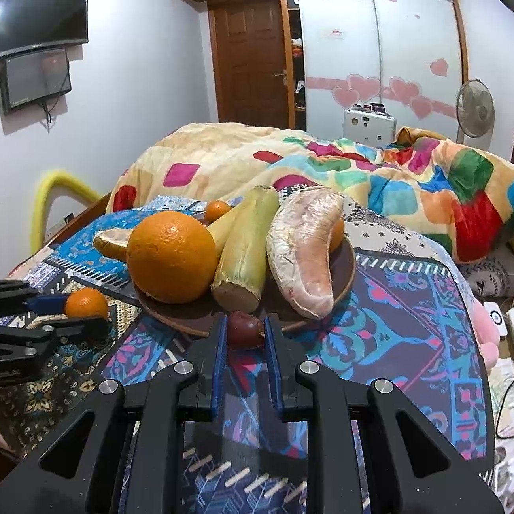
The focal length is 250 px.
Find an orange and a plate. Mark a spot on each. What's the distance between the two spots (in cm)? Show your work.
Orange: pixel (171, 250), depth ≈ 14.3 cm
Plate: pixel (193, 318), depth ≈ 16.1 cm
Difference across the image ≈ 4.6 cm
Depth difference = 16.1 - 14.3 = 1.8 cm
Distance = √(difference across the image² + depth difference²) = √(4.6² + 1.8²) = 4.9 cm
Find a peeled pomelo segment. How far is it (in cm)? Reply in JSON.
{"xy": [110, 241], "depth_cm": 18.5}
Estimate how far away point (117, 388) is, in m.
0.07
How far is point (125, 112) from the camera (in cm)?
130.8
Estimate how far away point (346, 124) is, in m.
1.34
